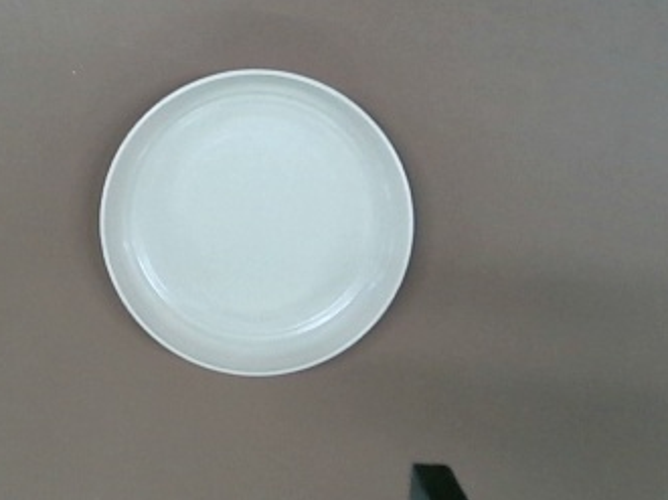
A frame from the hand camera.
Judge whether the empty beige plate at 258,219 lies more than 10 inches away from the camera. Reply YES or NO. YES.
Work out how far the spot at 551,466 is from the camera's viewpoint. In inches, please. 22.5 inches.
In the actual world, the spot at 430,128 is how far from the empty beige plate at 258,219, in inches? 5.0 inches.
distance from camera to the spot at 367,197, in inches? 20.0 inches.
